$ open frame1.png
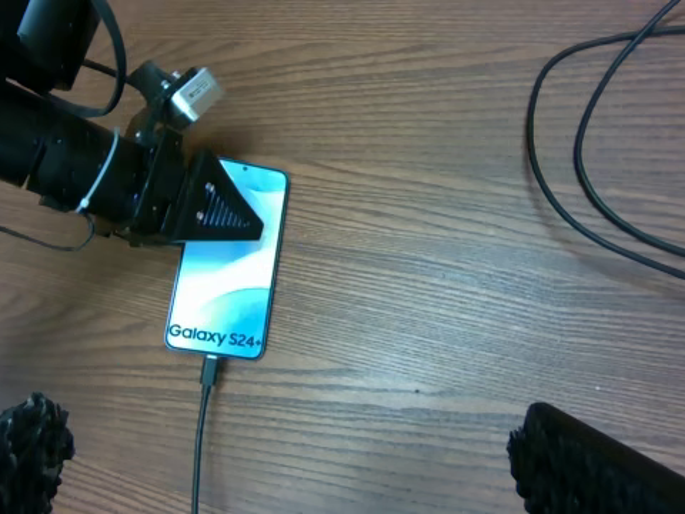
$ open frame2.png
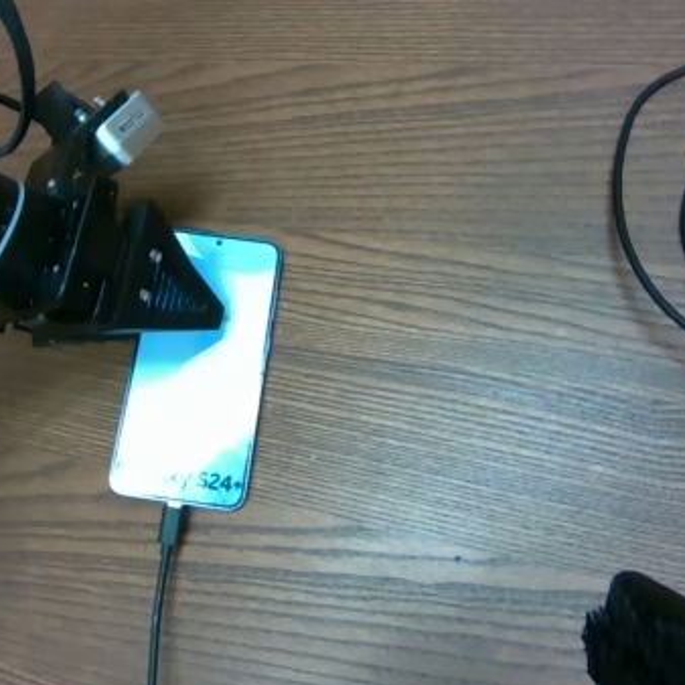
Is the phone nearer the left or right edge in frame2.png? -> left
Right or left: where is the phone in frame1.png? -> left
